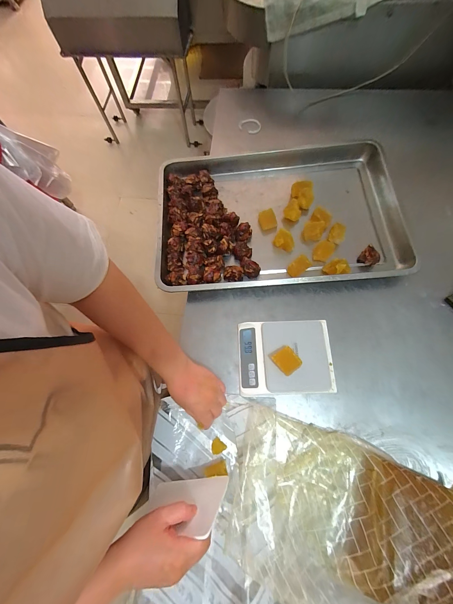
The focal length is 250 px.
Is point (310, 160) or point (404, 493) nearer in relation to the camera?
point (404, 493)

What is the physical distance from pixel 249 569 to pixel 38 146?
1.845 meters

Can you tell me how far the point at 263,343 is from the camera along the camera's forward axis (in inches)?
20.33

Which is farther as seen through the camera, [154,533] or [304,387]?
[304,387]

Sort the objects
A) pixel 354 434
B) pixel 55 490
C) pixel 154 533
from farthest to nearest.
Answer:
pixel 354 434 > pixel 154 533 > pixel 55 490

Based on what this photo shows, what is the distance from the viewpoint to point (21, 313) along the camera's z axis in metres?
0.188

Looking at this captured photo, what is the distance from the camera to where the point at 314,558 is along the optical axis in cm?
41.7

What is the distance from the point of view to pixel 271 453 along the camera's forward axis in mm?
452

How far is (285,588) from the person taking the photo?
379mm

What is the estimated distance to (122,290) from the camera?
1.207ft

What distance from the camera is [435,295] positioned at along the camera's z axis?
558mm

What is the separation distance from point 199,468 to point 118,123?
8.489 feet

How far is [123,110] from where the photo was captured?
1.960 metres

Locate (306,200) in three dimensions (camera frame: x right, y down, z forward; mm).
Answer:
(204, -256, 626)

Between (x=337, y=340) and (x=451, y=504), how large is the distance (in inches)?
11.74

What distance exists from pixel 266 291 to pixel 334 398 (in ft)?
0.870

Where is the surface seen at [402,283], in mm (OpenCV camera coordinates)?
(402, -42, 564)

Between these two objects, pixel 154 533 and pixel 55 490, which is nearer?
pixel 55 490

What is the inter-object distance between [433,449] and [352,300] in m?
0.310

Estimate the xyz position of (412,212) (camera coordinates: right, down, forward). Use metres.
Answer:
(0.516, -0.249, 0.684)

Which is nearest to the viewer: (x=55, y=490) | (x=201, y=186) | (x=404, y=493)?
(x=55, y=490)

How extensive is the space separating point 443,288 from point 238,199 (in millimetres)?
541

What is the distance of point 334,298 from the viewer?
568mm
